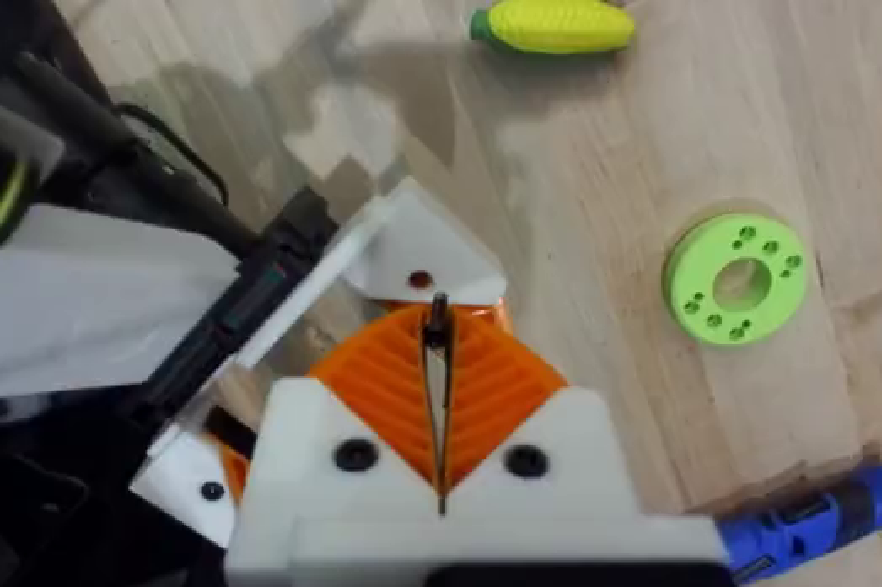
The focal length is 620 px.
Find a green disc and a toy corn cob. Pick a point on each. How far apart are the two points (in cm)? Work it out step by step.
Green disc: at (739, 263), depth ≈ 41.1 cm
Toy corn cob: at (604, 34), depth ≈ 34.3 cm
Gap across the image ≈ 16.6 cm
Depth gap = 41.1 - 34.3 = 6.8 cm
Total distance = √(gap across the image² + depth gap²) = √(16.6² + 6.8²) = 17.9 cm
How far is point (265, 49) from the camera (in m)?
0.367
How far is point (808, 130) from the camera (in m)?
0.386
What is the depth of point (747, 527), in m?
0.454
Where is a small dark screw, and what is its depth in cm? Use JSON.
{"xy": [525, 457], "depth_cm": 13.2}
